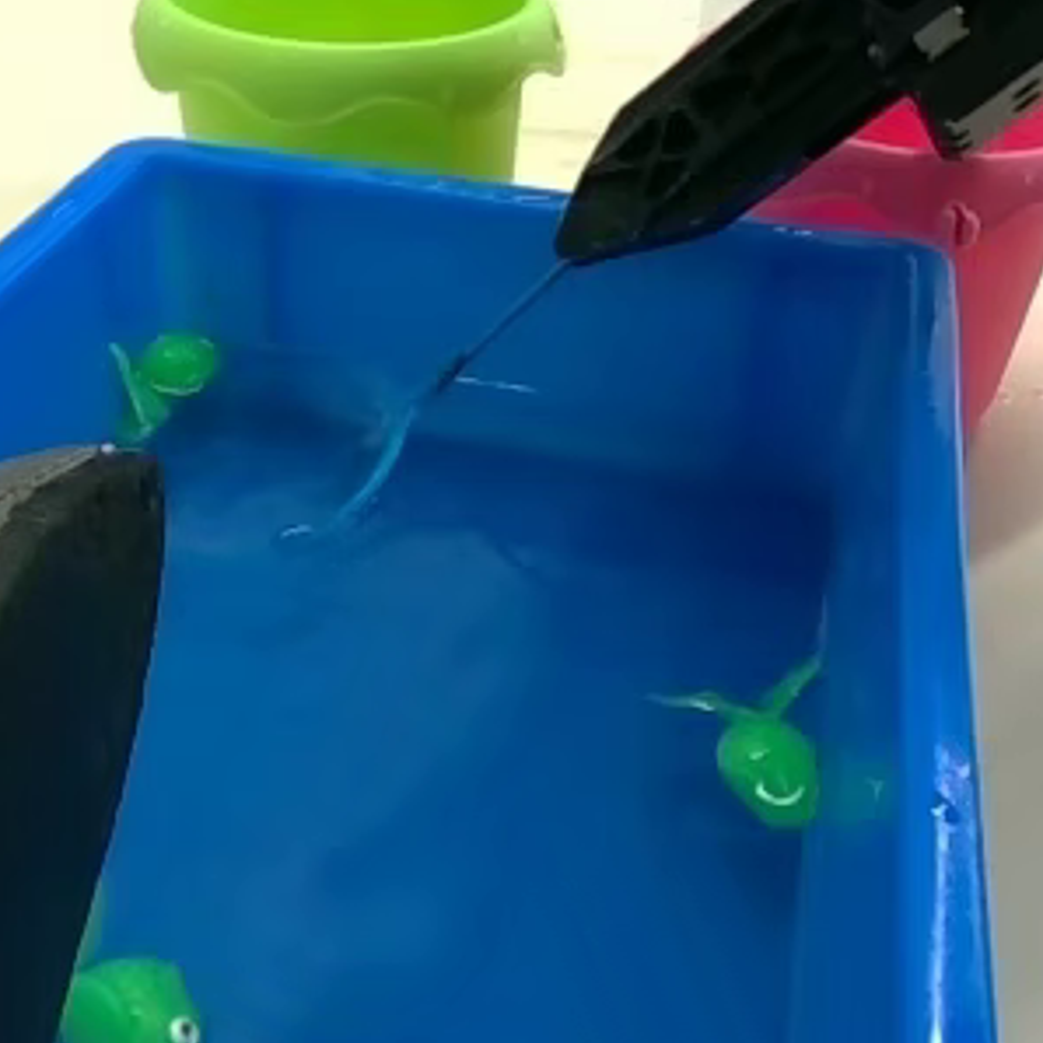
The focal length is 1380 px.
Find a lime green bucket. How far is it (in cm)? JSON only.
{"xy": [351, 85], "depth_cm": 33.1}
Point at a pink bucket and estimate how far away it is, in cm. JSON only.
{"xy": [995, 208], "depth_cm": 26.8}
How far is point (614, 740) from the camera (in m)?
0.253
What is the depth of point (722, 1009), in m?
0.209
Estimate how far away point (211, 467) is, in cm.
32.5
